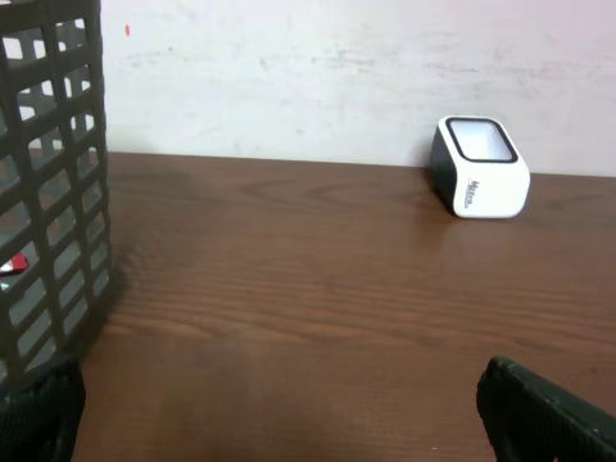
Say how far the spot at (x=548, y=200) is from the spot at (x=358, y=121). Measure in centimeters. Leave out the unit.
27.0
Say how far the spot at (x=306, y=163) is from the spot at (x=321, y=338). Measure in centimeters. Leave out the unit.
33.0
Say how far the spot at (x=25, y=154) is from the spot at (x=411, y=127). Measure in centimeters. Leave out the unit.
50.8
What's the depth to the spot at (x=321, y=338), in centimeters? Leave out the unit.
32.5
